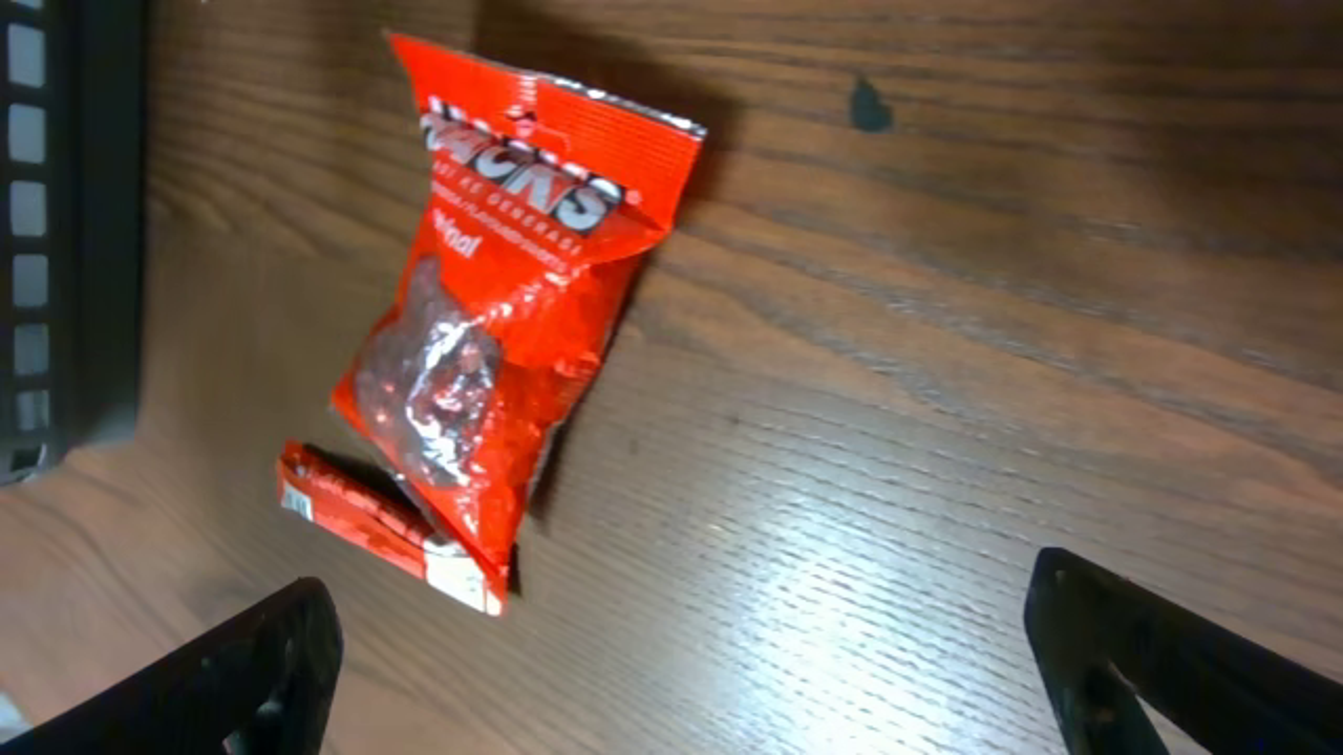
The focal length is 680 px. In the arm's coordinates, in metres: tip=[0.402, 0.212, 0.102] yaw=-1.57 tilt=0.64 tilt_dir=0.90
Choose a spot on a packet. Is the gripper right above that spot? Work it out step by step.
Packet: pixel (561, 160)
Spot straight below the gripper: (865, 484)
Offset right in the picture ≈ -0.088 m
Offset up in the picture ≈ 0.095 m
Picture right, in the arm's axes = (cos(yaw), sin(yaw)) = (cos(-1.57), sin(-1.57)) = (0.001, -1.000)
Picture up, in the arm's axes = (-sin(yaw), cos(yaw)) = (1.000, 0.001)
Move = offset right × picture right + offset up × picture up = -0.088 × (0.001, -1.000) + 0.095 × (1.000, 0.001) = (0.095, 0.088) m
New position = tip + move = (0.402, 0.212) + (0.095, 0.088) = (0.497, 0.300) m
Distance to move = √(0.095² + 0.088²) = 0.129 m
Lined up (within 0.02 m)? 0.129 ≥ 0.02, so no
